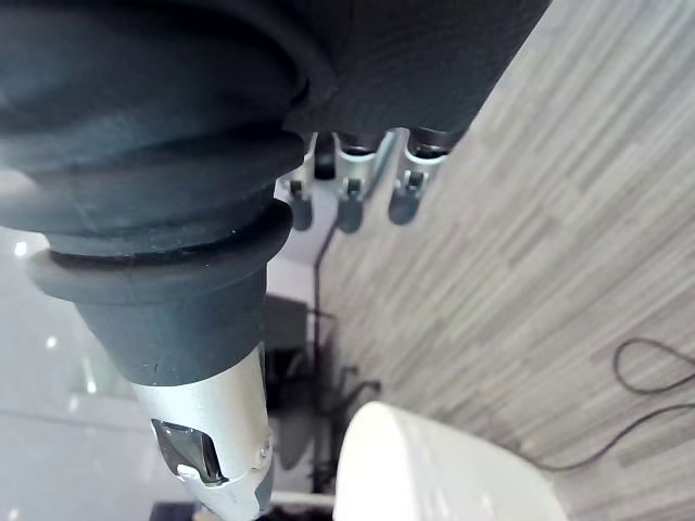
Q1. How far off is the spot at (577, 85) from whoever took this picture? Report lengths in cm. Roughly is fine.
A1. Approx. 94 cm

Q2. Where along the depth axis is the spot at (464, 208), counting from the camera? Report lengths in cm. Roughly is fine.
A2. Approx. 139 cm

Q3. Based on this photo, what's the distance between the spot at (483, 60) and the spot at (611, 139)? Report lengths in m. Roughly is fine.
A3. Approx. 1.04 m

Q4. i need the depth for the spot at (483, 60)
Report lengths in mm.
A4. Approx. 59 mm

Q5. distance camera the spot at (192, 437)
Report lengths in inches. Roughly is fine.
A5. Approx. 4 in

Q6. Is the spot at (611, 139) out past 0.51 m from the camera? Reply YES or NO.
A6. YES

